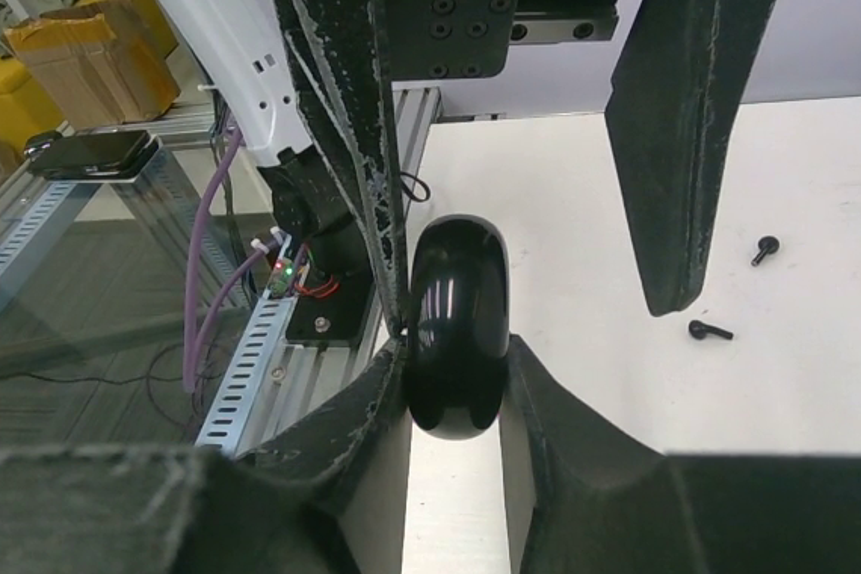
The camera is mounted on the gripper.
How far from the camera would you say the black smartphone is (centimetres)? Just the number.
75.5
